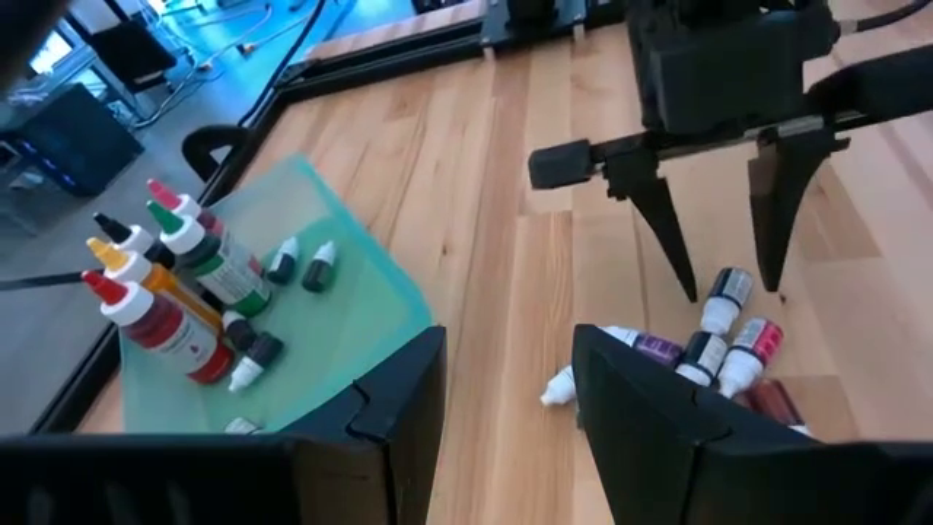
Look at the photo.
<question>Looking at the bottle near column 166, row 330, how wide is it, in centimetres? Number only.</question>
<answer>3</answer>
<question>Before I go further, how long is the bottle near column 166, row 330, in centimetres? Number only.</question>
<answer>12</answer>
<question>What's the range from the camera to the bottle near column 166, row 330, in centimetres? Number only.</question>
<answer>32</answer>
